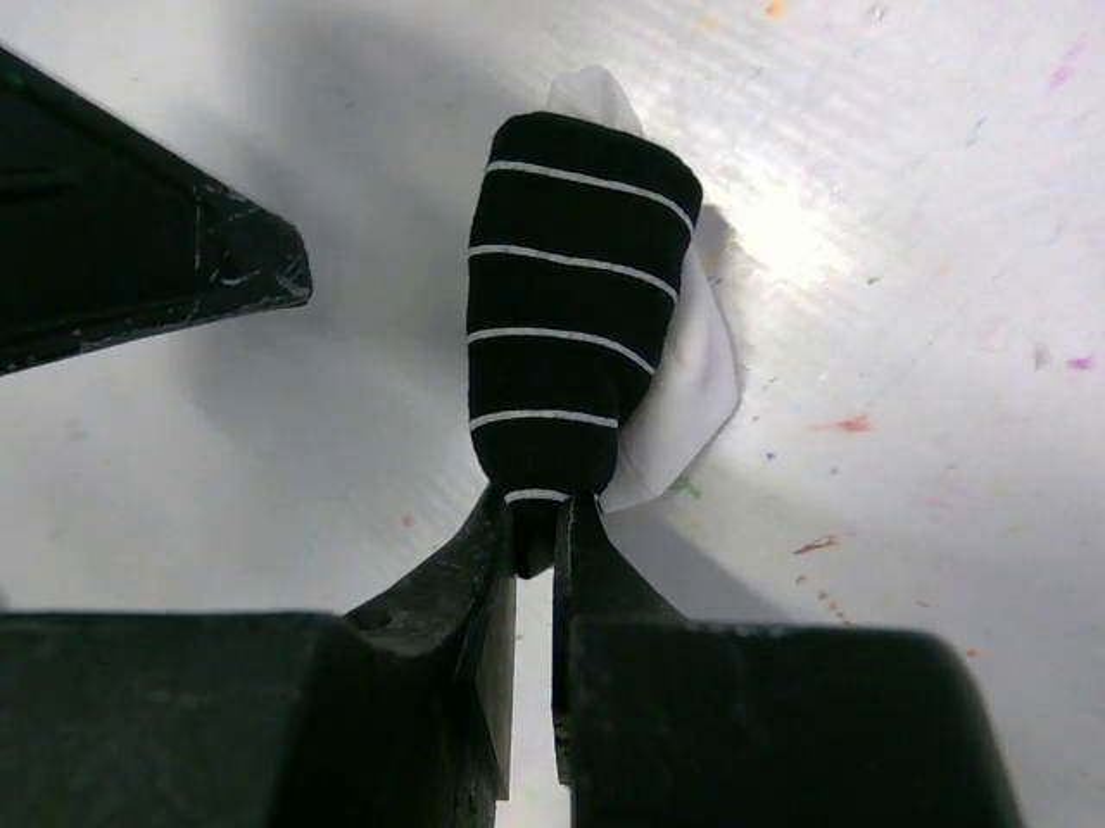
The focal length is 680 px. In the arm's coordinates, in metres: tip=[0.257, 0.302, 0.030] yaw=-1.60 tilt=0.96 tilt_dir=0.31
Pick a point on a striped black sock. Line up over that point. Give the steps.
Striped black sock: at (589, 207)
Going straight down, the gripper lands at: (582, 485)
Gap right in the image: about 0.017 m
Gap up in the image: about 0.057 m
Image right, in the arm's axes = (cos(yaw), sin(yaw)) = (cos(-1.60), sin(-1.60)) = (-0.029, -1.000)
Image up, in the arm's axes = (-sin(yaw), cos(yaw)) = (1.000, -0.029)
Move = gap right * image right + gap up * image up = 0.017 * (-0.029, -1.000) + 0.057 * (1.000, -0.029) = (0.057, -0.019) m
Target = tip + move = (0.257, 0.302) + (0.057, -0.019) = (0.314, 0.283) m
Distance to move = sqrt(0.057^2 + (-0.019)^2) = 0.060 m
Lined up before moving (within 0.02 m)? 0.060 >= 0.02, so no
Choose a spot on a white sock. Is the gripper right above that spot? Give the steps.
White sock: at (693, 397)
Going straight down, the gripper lands at: (582, 485)
Gap right in the image: about 0.030 m
Gap up in the image: about 0.021 m
Image right, in the arm's axes = (cos(yaw), sin(yaw)) = (cos(-1.60), sin(-1.60)) = (-0.029, -1.000)
Image up, in the arm's axes = (-sin(yaw), cos(yaw)) = (1.000, -0.029)
Move = gap right * image right + gap up * image up = 0.030 * (-0.029, -1.000) + 0.021 * (1.000, -0.029) = (0.020, -0.031) m
Target = tip + move = (0.257, 0.302) + (0.020, -0.031) = (0.277, 0.271) m
Distance to move = sqrt(0.020^2 + (-0.031)^2) = 0.037 m
Lined up (within 0.02 m)? 0.037 >= 0.02, so no
